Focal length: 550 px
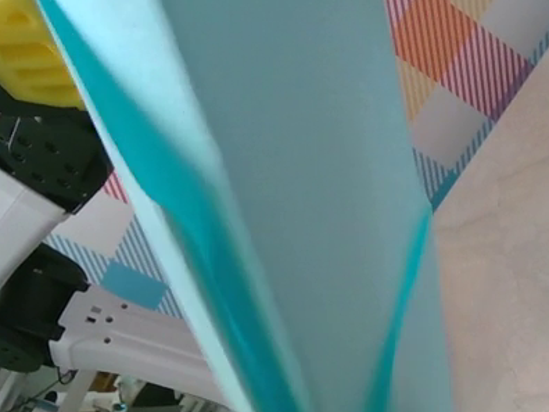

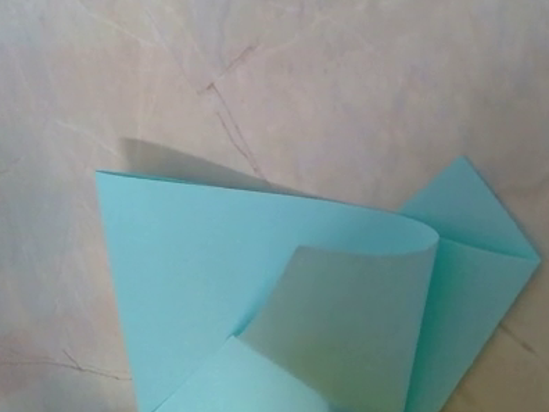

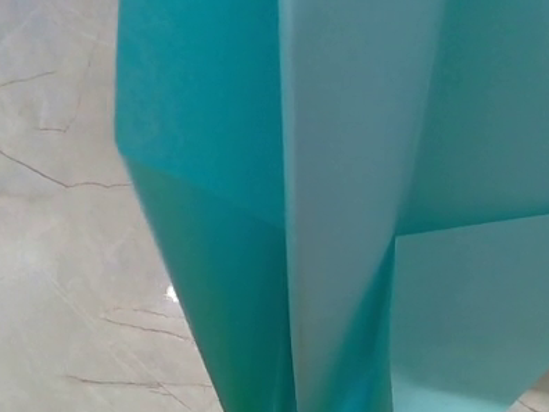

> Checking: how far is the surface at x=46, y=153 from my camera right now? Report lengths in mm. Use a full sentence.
Measured from the camera, the surface at x=46, y=153 is 124mm away.
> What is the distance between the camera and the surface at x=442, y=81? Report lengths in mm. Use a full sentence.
The distance between the lens and the surface at x=442, y=81 is 91mm.
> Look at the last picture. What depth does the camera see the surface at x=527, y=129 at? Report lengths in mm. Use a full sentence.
From the lens, the surface at x=527, y=129 is about 88mm away.
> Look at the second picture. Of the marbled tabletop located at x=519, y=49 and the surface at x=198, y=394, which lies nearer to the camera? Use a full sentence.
Depth-wise, of the marbled tabletop located at x=519, y=49 and the surface at x=198, y=394, the nearer is the marbled tabletop located at x=519, y=49.
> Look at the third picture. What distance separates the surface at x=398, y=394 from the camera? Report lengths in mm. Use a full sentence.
Relative to the camera, the surface at x=398, y=394 sits at a depth of 106mm.
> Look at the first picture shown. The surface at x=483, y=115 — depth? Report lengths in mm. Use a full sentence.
By my estimate, the surface at x=483, y=115 is 727mm from the camera.
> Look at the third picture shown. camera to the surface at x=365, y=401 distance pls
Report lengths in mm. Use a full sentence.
Measured from the camera, the surface at x=365, y=401 is 103mm away.
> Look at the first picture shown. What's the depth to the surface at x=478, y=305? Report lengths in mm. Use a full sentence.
The z-distance from the camera to the surface at x=478, y=305 is 516mm.
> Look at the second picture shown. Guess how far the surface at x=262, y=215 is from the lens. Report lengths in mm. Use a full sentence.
Seen from the camera, the surface at x=262, y=215 lies at a depth of 88mm.
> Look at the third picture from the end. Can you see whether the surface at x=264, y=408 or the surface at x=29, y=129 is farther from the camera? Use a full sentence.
Of the pair the surface at x=264, y=408 and the surface at x=29, y=129, the one farther out is the surface at x=29, y=129.
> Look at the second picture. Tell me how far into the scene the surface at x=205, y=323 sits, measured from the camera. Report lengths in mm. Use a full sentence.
From where the picture was taken, the surface at x=205, y=323 is about 104mm away.
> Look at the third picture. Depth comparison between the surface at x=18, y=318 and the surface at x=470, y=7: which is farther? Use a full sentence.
Comparing how far the surface at x=18, y=318 and the surface at x=470, y=7 are from the camera, the farther is the surface at x=18, y=318.
